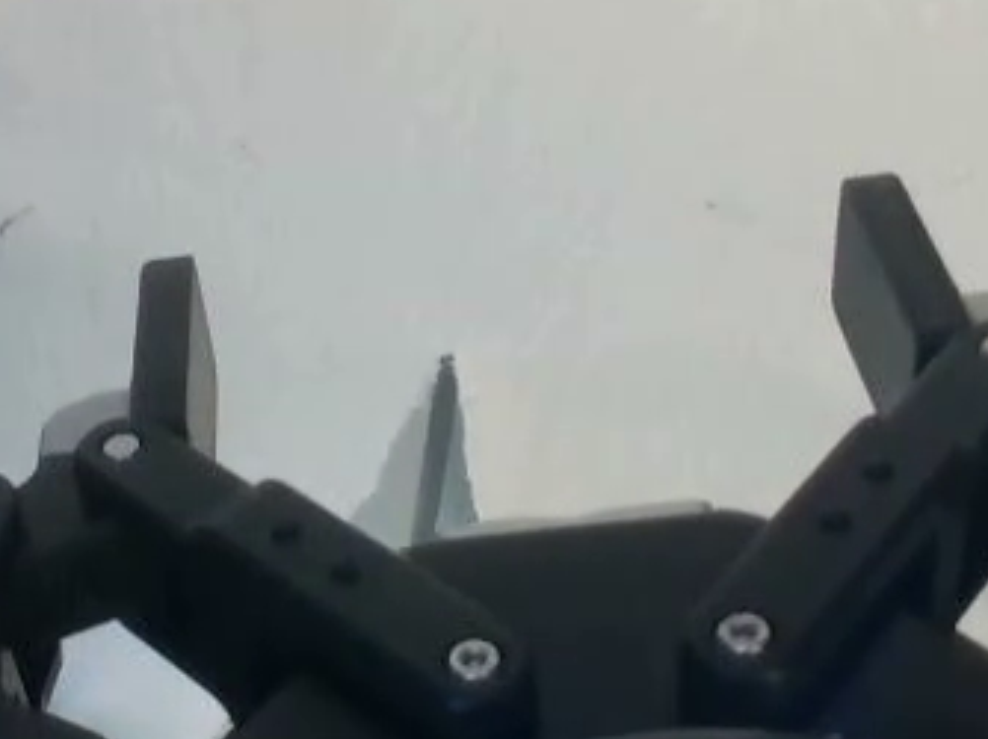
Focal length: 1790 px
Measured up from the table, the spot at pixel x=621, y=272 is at 0 millimeters.
